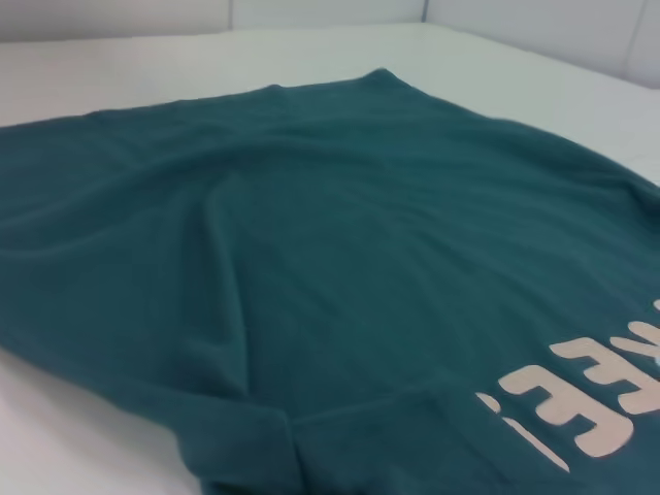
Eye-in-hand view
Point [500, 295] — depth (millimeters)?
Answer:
345 millimeters.
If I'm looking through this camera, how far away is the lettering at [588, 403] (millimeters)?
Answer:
275 millimeters.
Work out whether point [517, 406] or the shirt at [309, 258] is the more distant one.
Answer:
The shirt at [309, 258].
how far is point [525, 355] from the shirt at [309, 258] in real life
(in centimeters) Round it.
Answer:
13 centimeters.
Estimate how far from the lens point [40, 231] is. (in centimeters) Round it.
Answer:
37 centimeters.
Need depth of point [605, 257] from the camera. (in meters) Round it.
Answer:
0.39 meters.
